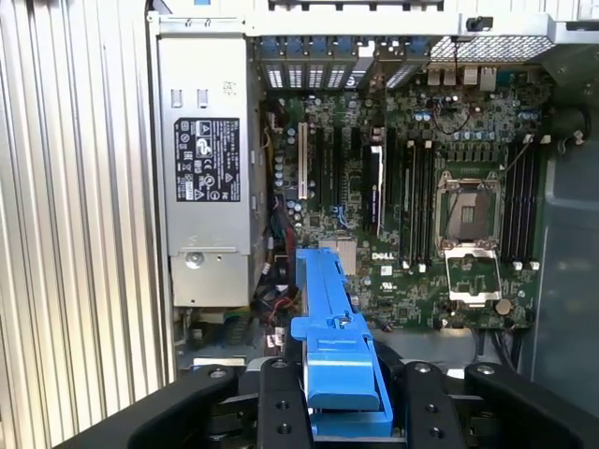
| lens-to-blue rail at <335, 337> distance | 13.1 cm |
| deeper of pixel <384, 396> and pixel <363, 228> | pixel <363, 228> |
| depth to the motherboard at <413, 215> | 44.1 cm |
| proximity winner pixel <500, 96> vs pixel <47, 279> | pixel <500, 96> |
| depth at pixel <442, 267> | 45.3 cm |
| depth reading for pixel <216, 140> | 28.6 cm |
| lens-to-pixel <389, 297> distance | 45.8 cm |
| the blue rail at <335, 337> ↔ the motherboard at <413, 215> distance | 33.8 cm |
